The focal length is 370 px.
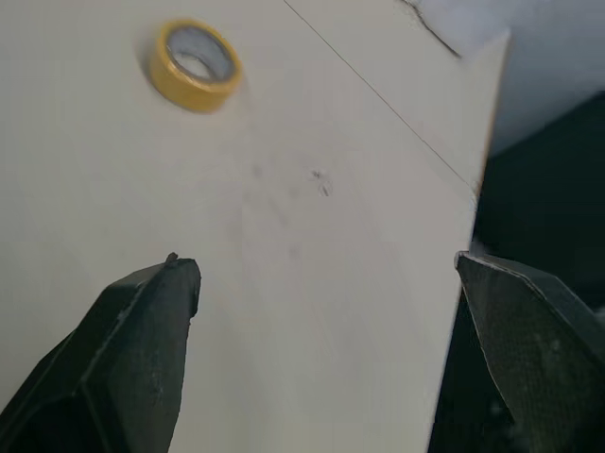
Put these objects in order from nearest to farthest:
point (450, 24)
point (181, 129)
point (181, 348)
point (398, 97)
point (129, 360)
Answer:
point (129, 360)
point (181, 348)
point (181, 129)
point (398, 97)
point (450, 24)

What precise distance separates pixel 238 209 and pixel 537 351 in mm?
155

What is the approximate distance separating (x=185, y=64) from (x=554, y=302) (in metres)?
0.198

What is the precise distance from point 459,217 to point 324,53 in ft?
0.575

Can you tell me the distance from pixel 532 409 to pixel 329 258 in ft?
0.505

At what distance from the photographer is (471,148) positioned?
1.218ft

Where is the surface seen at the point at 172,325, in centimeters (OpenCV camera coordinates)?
(-2.9, 2.1, 8.0)

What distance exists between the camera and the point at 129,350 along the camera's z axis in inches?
2.39

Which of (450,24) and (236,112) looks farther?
(450,24)

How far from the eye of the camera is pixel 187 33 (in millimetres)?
194

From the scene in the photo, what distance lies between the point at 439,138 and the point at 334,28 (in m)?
0.135

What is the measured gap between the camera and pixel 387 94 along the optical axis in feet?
1.053

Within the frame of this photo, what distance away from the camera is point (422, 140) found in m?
0.328

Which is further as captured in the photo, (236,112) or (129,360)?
(236,112)

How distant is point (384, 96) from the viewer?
12.51 inches

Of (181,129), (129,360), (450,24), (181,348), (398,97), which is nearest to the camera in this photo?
(129,360)

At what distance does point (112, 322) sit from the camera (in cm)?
6.2

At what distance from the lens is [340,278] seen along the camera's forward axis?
0.715ft

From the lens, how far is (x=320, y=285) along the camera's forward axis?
0.684 feet

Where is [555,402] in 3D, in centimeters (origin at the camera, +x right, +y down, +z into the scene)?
(4.3, 3.0, 6.3)

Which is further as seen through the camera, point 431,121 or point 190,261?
point 431,121

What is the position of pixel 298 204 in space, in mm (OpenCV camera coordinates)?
(-4, -14, 222)

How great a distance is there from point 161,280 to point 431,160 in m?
0.291
